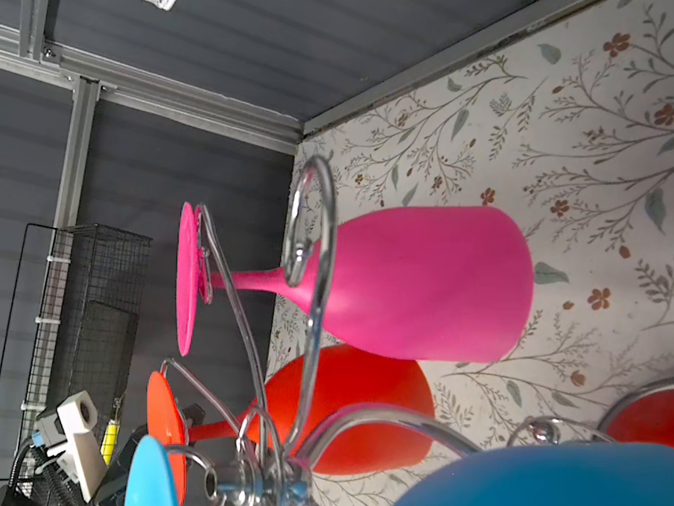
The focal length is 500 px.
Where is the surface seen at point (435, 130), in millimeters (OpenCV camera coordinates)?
(102, -131, 642)

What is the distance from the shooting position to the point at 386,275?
270 mm

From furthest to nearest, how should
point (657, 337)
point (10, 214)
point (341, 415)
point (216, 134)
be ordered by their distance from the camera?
point (216, 134), point (10, 214), point (657, 337), point (341, 415)

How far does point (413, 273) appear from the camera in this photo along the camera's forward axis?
0.272 meters

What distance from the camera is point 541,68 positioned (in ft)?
1.799

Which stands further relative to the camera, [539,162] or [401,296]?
[539,162]

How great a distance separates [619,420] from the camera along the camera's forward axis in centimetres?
42.0

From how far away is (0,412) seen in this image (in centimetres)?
63.7

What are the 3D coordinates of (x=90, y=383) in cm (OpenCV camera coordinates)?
(-33.2, 16.7, 61.6)

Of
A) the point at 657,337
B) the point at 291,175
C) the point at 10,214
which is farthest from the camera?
the point at 291,175

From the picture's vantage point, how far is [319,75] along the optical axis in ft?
2.519

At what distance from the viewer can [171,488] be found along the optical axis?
0.092 meters

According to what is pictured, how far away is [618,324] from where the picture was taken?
45.1cm

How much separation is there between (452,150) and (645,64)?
7.00 inches

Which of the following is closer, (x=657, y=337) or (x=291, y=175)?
(x=657, y=337)

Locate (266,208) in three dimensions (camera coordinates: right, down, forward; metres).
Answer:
(-0.133, -0.077, 0.925)

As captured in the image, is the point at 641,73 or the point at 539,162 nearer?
the point at 641,73

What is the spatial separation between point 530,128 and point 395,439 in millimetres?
328

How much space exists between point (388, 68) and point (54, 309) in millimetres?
579

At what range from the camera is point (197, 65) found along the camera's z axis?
0.739 metres

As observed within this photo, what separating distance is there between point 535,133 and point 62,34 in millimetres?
612

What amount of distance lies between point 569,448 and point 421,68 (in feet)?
2.021

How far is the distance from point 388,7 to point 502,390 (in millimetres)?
393
